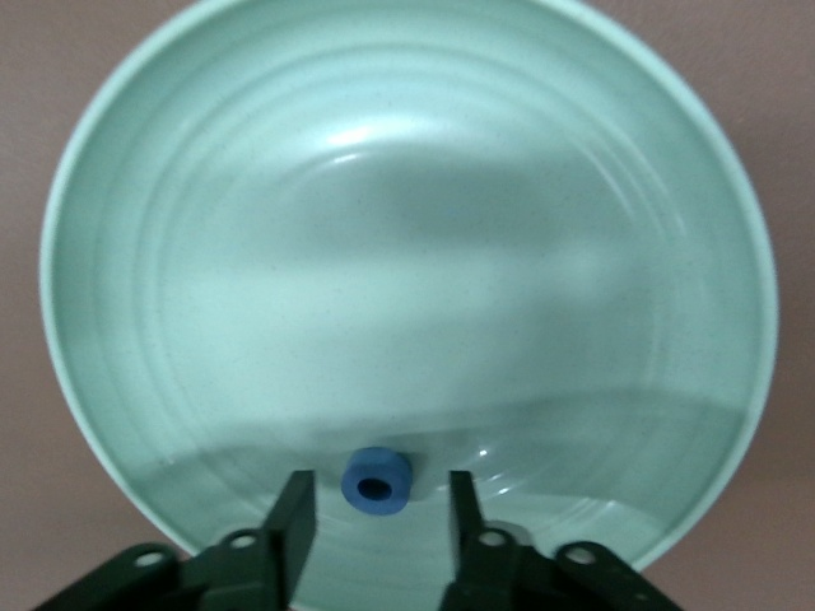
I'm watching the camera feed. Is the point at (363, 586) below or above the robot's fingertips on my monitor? below
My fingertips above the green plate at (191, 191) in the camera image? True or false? false
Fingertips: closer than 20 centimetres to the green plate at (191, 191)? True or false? true
